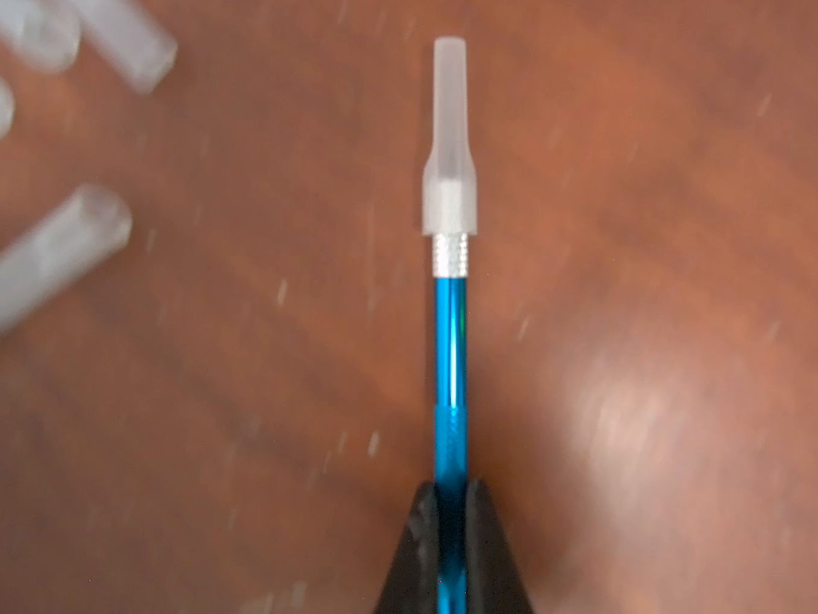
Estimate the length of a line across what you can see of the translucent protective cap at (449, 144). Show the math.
True span ≈ 4.5 cm
Edge pixels: (449, 37), (449, 233)
Span in the image = 233 - 37 = 196 px
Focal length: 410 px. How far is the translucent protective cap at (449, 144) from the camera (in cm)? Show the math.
Distance = focal length × true span / span in the image = 410 × 4.5 / 196 = 9.4 cm
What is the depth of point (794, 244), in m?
0.099
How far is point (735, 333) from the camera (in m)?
0.099
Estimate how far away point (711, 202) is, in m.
0.100
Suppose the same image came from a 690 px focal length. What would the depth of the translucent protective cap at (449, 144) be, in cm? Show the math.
Distance = focal length × true span / span in the image = 690 × 4.5 / 196 = 15.8 cm
